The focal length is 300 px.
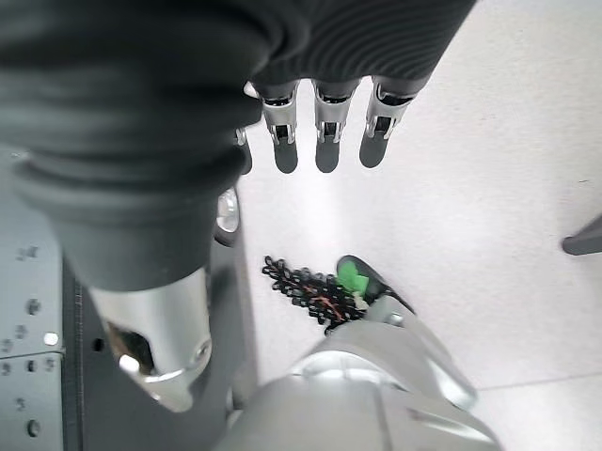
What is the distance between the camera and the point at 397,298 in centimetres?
58.1

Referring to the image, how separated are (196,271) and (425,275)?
609 millimetres

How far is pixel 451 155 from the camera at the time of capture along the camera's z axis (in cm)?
61.9

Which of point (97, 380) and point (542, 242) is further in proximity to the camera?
point (542, 242)

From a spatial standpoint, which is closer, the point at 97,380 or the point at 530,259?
the point at 97,380

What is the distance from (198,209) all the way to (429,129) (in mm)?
698

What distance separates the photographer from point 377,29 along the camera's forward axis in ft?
0.229

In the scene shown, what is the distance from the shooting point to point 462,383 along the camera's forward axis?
319 millimetres

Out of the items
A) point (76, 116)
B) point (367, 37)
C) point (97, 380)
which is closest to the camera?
point (76, 116)

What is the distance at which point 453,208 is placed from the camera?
1.978ft

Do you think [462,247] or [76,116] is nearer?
[76,116]

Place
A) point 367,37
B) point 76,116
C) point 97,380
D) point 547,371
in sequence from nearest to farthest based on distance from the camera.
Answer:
1. point 76,116
2. point 367,37
3. point 97,380
4. point 547,371

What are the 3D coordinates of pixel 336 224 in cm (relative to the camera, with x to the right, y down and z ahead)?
(10.9, -3.5, 65.1)

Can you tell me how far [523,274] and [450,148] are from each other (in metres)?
0.282

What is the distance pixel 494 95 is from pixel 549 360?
525mm

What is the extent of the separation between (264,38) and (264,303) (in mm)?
628

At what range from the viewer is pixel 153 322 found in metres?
0.070

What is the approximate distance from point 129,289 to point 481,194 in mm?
687

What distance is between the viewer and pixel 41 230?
26.4 centimetres

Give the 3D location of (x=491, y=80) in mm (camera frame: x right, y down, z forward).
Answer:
(428, -334, 622)

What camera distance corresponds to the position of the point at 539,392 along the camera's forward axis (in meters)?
0.529

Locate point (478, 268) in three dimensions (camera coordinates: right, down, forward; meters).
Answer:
(0.371, 0.055, 0.578)

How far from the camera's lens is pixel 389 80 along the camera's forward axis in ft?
0.363
